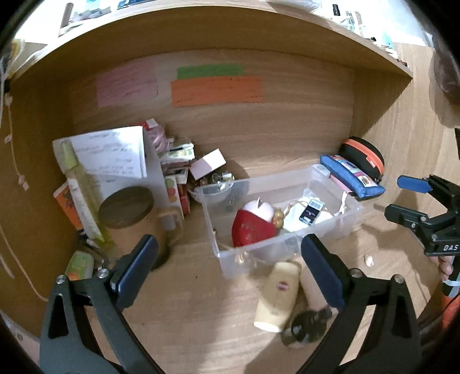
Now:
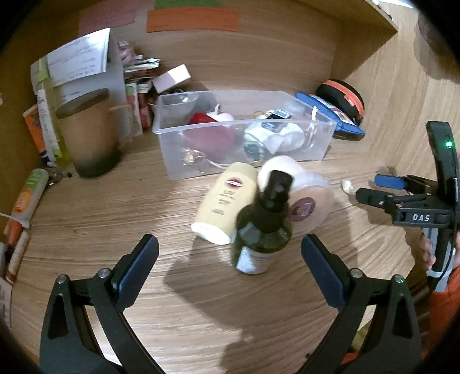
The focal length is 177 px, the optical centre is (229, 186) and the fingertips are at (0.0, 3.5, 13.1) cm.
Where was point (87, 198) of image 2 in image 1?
[148, 296]
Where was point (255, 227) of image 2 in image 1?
[305, 333]
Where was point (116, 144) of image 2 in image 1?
[166, 242]
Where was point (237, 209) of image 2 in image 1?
[287, 308]
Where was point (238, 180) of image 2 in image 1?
[285, 283]
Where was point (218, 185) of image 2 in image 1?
[270, 288]
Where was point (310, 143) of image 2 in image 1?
[340, 226]
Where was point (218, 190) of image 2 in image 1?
[271, 294]
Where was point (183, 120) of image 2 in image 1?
[222, 205]
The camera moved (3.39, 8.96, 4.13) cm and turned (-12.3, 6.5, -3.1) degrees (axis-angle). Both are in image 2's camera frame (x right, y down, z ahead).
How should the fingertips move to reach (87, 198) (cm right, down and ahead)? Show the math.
Match in image 1: (148, 296)
Lens distortion: too large to triangulate
Estimated depth ≈ 17.9 cm
Right of the camera ≈ -18.9 cm
Down from the camera ≈ 1.6 cm
From the fingertips = (right, down, depth) - fingertips = (-18.9, 1.6, 17.9) - (0.0, 3.5, 13.1) = (-18.9, -1.9, 4.8) cm
Between the fingers? no
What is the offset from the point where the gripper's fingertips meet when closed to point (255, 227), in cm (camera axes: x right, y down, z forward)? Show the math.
Match in image 1: (305, 333)
Lens distortion: too large to triangulate
Estimated depth ≈ 10.6 cm
Right of the camera = (x - centre x) * depth / focal length = (255 - 229) * 10.6 / 177 = 1.6 cm
Down from the camera = (y - centre y) * depth / focal length = (227 - 186) * 10.6 / 177 = 2.5 cm
From the fingertips = (right, down, depth) - fingertips = (1.6, 2.5, 10.6) - (0.0, 3.5, 13.1) = (1.6, -1.0, -2.5) cm
Between the fingers? maybe
